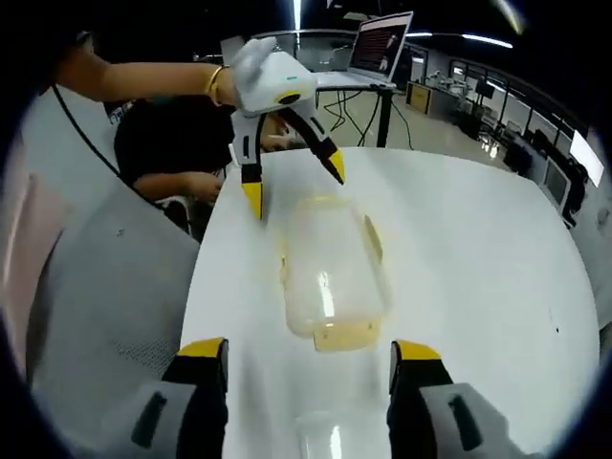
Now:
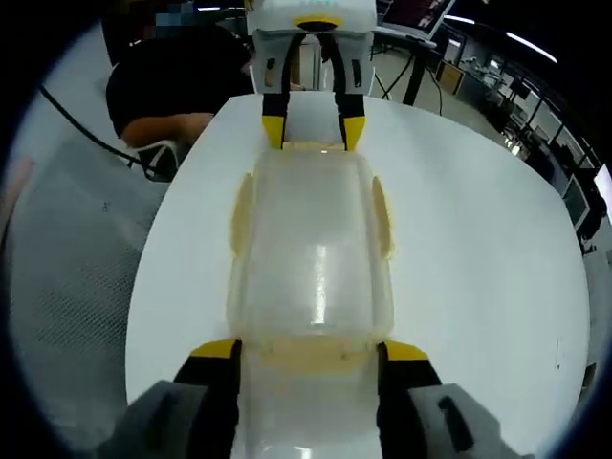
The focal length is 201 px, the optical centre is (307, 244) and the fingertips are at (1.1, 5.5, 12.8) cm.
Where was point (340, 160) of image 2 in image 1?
[332, 206]
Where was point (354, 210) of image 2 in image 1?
[356, 244]
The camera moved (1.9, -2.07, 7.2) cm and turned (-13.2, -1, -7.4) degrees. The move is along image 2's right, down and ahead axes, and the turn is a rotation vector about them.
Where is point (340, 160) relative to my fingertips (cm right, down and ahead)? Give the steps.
Same point in image 1: (332, 206)
Lens distortion: small
With the camera's turn undone = (332, 206) rotated by (13.2, 1, 7.4) degrees = (346, 159)
Shift in x = 346 − 340 = 6 px, too small to triangulate
Depth ≈ 18.1 cm
Right of the camera ≈ 3.3 cm
Down from the camera ≈ -8.1 cm
From the fingertips = (right, down, depth) − fingertips = (3.3, -8.1, 18.1) − (1.1, 5.5, 12.8) = (2.2, -13.6, 5.3) cm
If I closed now, would that point be between the fingertips? no
